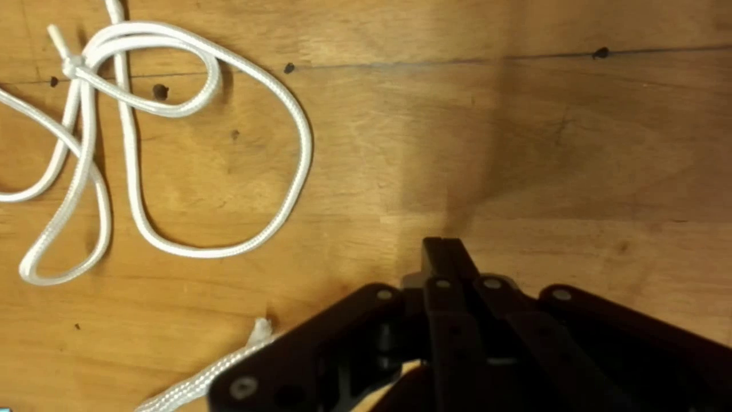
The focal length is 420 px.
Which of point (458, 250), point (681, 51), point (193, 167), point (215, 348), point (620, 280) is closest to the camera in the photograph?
point (458, 250)

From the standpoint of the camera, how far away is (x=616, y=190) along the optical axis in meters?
0.199

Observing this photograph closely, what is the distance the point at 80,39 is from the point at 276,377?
244mm

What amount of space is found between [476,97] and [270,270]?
15.0cm

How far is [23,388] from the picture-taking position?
321 mm

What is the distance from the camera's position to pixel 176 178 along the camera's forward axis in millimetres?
247

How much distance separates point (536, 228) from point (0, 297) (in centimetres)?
36.5

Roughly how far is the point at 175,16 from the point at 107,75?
5.7 centimetres

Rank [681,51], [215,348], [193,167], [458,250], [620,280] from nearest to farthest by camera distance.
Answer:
[458,250], [681,51], [620,280], [193,167], [215,348]

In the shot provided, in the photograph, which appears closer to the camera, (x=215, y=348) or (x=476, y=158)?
(x=476, y=158)

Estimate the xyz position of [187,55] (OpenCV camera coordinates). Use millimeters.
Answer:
(-97, -83, 226)

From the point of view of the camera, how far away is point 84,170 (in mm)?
244

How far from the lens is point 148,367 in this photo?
289 mm

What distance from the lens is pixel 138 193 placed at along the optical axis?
0.251 m

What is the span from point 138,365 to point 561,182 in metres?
0.293

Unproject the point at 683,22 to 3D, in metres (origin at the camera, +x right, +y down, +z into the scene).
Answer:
(0.132, -0.078, 0.176)

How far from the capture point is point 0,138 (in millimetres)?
266

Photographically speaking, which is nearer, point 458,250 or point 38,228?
point 458,250

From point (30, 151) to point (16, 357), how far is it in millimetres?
163

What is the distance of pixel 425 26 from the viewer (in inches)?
7.76

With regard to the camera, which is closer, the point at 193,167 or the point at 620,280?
the point at 620,280

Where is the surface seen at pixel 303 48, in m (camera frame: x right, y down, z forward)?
(-0.033, -0.081, 0.212)

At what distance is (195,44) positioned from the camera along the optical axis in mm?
216
